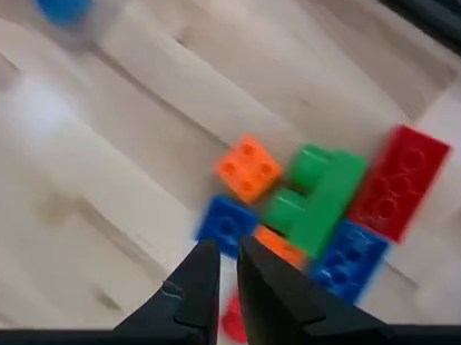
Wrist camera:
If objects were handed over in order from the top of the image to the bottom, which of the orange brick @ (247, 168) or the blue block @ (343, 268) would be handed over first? the orange brick
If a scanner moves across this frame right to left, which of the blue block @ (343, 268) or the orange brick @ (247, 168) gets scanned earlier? the blue block
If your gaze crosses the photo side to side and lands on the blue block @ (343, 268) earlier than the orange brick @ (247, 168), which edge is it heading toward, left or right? left
